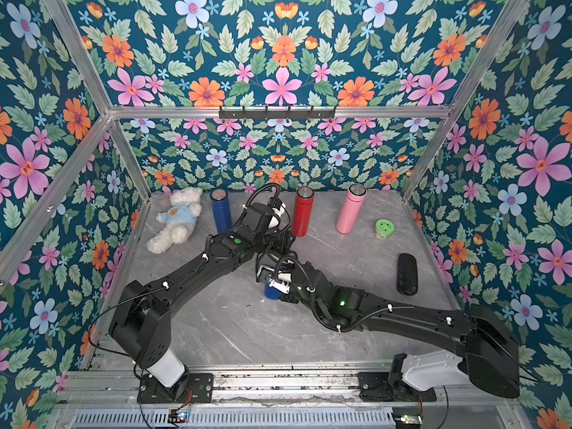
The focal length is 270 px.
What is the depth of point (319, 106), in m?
0.95
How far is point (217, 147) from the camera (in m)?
1.09
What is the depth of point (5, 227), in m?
0.60
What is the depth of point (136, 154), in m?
1.11
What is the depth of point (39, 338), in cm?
69.5
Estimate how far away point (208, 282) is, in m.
0.54
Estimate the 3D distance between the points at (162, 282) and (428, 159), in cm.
109.1
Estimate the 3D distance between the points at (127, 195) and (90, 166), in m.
0.24
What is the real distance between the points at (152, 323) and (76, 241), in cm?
57.9
